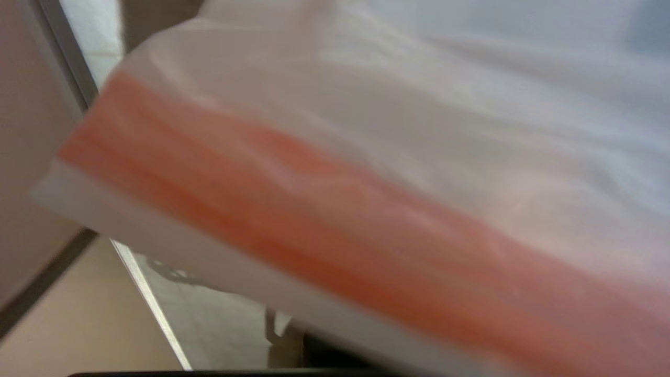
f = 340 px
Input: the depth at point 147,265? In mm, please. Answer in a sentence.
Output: Looking through the camera, point 147,265 is about 602 millimetres away.
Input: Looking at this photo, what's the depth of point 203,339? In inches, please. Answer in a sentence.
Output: The distance between the lens and point 203,339 is 27.8 inches.
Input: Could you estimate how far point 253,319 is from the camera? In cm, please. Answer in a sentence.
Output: From the viewpoint of this photo, point 253,319 is 65.9 centimetres away.
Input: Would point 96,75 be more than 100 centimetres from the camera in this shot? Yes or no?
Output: no
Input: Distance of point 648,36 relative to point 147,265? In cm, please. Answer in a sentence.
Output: distance from point 147,265 to point 648,36 is roughly 70.4 centimetres
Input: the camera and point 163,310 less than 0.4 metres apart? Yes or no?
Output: no
